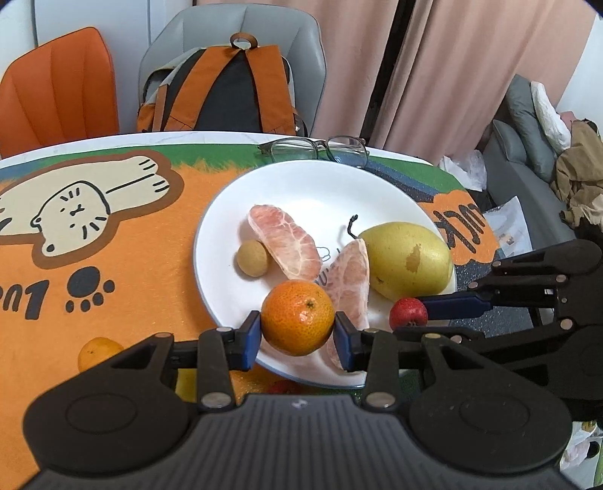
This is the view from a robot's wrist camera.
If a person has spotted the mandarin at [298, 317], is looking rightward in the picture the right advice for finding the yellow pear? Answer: Yes.
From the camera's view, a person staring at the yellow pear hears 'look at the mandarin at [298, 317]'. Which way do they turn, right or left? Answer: Left.
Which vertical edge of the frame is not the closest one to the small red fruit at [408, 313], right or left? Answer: Left.
